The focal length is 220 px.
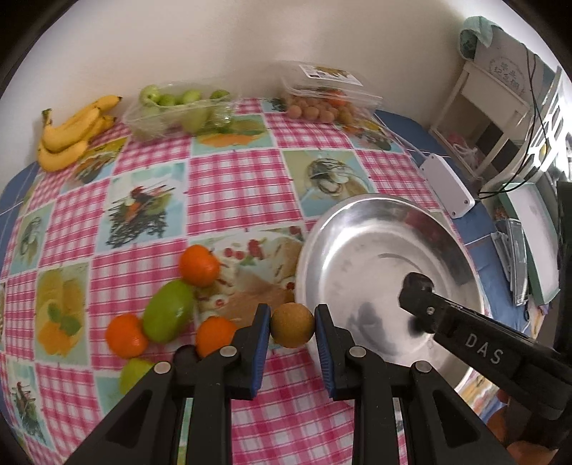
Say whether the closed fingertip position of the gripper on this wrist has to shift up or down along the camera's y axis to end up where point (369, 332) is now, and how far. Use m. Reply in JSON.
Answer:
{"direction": "down", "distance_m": 0.041}

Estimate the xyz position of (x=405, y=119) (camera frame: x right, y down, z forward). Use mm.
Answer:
(309, -354, 451)

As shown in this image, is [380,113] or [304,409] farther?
[380,113]

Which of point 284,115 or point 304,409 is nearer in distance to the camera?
point 304,409

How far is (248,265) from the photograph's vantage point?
199 millimetres

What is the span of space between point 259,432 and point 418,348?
0.570 ft

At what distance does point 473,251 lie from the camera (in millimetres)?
265

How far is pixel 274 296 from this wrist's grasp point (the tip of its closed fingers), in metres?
0.06

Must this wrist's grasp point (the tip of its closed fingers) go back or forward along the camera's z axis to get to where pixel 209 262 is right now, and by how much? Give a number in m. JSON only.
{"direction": "forward", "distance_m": 0.034}

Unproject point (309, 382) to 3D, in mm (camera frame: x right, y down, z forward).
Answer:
(17, 108, 159)

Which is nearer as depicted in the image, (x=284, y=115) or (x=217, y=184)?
(x=217, y=184)

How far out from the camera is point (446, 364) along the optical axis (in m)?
0.17

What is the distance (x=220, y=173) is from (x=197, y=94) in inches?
7.80

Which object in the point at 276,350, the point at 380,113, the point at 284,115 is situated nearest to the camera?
the point at 276,350

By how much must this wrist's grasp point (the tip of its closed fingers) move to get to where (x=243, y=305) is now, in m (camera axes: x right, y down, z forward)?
(-0.039, 0.011, 0.052)

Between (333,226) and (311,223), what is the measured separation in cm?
3.3

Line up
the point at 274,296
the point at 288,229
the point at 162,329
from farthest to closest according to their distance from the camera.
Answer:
the point at 288,229
the point at 274,296
the point at 162,329

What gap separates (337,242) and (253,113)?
28.5 cm

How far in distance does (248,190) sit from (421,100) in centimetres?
55.3

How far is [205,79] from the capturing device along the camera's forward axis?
0.29 m

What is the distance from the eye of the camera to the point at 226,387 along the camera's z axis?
0.199 feet

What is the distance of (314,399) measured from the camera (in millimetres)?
152

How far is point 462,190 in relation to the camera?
0.845 ft

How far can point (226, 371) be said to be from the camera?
0.222 ft

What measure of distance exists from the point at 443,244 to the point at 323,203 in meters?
0.16

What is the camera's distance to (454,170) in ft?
1.24

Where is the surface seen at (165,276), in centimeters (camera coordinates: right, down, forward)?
(-11.5, 2.3, 18.0)
